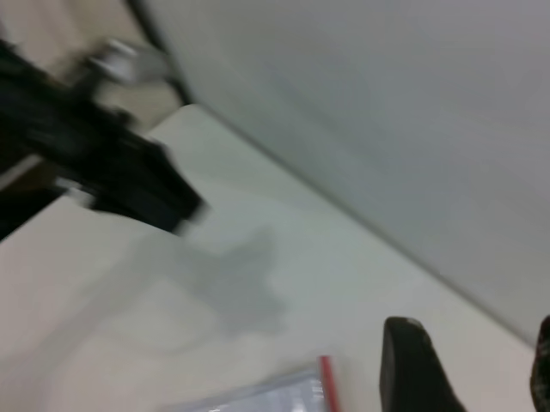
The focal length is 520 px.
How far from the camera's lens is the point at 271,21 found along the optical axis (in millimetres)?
506

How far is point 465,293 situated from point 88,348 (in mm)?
483

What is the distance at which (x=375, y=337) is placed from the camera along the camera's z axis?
0.609 metres

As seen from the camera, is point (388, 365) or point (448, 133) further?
point (448, 133)

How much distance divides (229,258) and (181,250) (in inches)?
3.10

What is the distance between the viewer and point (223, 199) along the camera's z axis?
0.794 m

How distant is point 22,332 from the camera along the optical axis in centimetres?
74.5

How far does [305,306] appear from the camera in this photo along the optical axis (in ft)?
2.147

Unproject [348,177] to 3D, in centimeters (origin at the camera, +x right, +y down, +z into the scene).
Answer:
(9.2, -3.9, 61.8)

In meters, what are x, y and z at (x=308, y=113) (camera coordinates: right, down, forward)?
(0.042, -0.108, 0.583)

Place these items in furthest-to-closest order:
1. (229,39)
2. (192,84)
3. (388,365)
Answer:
1. (192,84)
2. (229,39)
3. (388,365)

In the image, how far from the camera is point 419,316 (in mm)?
609

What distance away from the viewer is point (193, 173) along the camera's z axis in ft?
2.761

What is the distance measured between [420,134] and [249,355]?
0.347 m

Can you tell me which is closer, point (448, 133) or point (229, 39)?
point (448, 133)

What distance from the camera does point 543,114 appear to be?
12.42 inches

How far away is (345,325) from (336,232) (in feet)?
0.440

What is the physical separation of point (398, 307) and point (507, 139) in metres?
0.311

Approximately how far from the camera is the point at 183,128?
2.992ft

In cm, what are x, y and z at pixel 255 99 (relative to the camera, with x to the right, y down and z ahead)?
(-1.9, -14.5, 68.4)

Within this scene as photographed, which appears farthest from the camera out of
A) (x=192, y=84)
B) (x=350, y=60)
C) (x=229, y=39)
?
(x=192, y=84)

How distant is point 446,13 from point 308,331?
0.416 m
